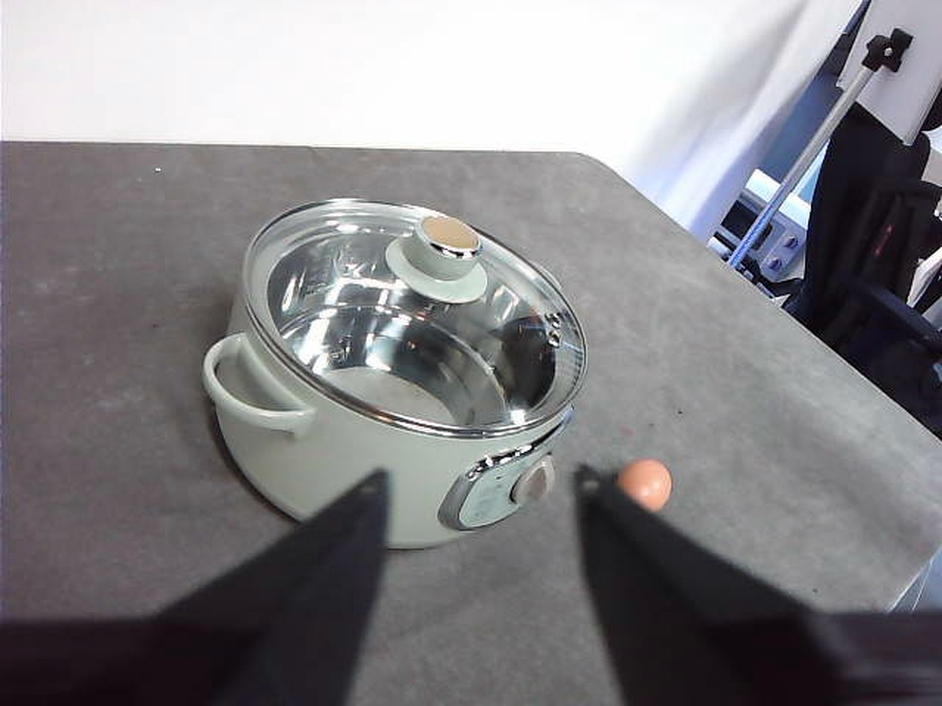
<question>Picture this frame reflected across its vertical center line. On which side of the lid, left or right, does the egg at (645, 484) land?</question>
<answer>left</answer>
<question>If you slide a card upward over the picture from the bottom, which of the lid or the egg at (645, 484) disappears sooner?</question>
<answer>the egg</answer>
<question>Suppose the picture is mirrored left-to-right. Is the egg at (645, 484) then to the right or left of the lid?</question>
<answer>left</answer>
